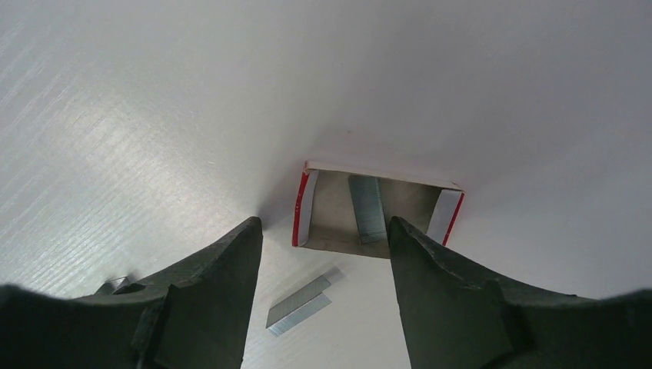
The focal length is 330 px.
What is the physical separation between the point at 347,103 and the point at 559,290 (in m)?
0.150

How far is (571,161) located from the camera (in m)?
0.144

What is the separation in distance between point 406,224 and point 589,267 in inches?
4.48

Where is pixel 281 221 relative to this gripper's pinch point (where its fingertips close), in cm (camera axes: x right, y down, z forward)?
(-2.0, 0.0, 0.3)

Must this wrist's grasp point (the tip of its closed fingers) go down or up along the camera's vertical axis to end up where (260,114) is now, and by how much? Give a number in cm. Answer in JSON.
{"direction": "up", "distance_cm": 4.5}

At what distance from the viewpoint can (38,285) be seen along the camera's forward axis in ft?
0.536

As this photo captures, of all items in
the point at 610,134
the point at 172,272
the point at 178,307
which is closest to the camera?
the point at 178,307

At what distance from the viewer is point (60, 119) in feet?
0.432

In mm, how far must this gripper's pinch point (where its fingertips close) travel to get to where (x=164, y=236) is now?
76

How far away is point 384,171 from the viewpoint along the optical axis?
0.471 ft

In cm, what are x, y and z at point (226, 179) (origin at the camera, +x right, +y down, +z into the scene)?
(-4.5, -0.2, 14.3)

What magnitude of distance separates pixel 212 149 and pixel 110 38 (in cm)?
5.4

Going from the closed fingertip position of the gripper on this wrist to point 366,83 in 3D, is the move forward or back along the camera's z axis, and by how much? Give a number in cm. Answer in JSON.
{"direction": "back", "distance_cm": 2.1}

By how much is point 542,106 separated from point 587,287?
0.107m

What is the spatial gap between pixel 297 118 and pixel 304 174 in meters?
0.023

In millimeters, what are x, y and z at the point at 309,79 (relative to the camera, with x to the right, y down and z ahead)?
(-8, -41, 128)

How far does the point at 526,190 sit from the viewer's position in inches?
5.85

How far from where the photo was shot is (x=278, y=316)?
167mm

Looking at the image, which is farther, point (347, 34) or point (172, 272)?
point (347, 34)

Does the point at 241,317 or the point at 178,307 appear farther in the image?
the point at 241,317

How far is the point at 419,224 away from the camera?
15.3 centimetres

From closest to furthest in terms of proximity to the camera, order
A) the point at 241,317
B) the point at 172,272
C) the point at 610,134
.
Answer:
the point at 172,272 → the point at 241,317 → the point at 610,134

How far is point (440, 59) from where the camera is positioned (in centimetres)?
12.6

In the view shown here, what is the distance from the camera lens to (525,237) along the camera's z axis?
0.159 meters

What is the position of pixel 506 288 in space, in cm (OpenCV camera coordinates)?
(3.8, 2.2, 7.1)

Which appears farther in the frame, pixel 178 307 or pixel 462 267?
pixel 462 267
